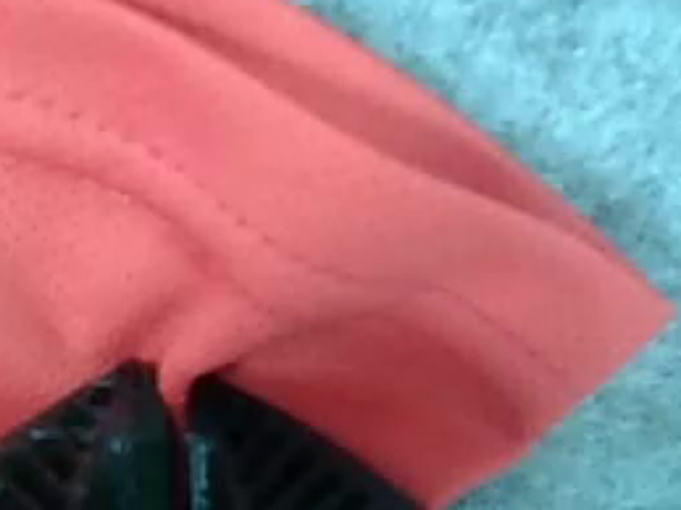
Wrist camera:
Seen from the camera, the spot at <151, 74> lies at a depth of 101 millimeters.
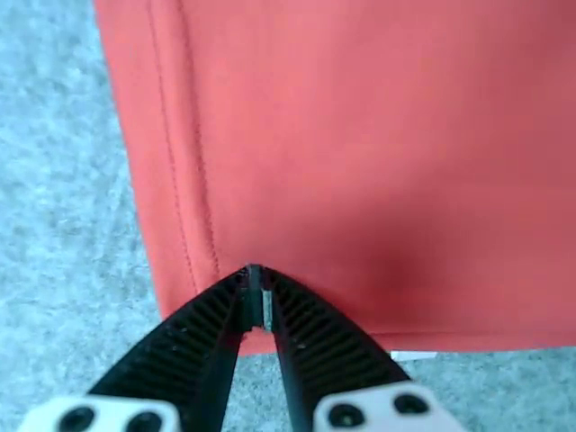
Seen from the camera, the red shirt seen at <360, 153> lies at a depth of 108 millimeters.
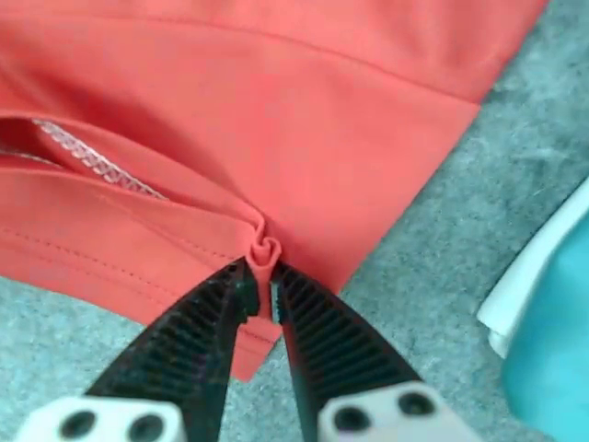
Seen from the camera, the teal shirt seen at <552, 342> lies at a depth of 111 millimeters.
